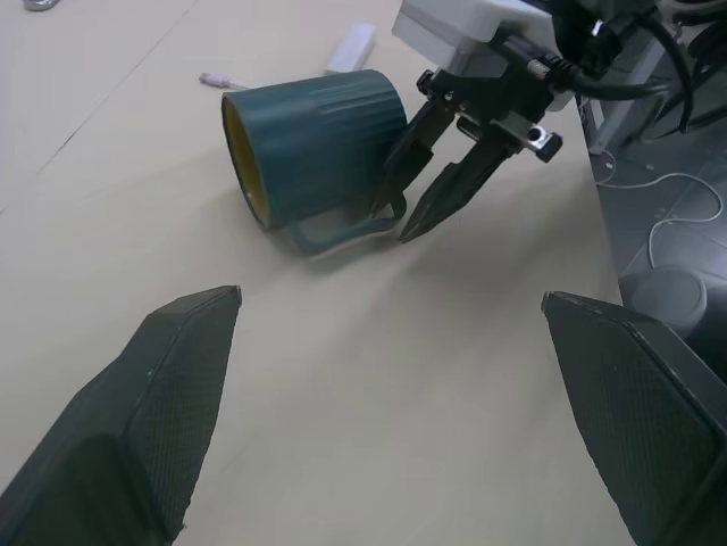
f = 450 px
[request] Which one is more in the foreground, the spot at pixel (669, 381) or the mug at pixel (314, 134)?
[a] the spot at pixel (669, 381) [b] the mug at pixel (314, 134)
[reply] a
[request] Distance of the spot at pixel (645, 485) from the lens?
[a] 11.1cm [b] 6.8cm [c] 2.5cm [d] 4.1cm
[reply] b
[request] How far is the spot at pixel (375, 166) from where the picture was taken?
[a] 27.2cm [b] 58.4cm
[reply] a
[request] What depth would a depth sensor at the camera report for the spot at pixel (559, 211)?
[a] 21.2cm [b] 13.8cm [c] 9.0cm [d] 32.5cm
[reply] d
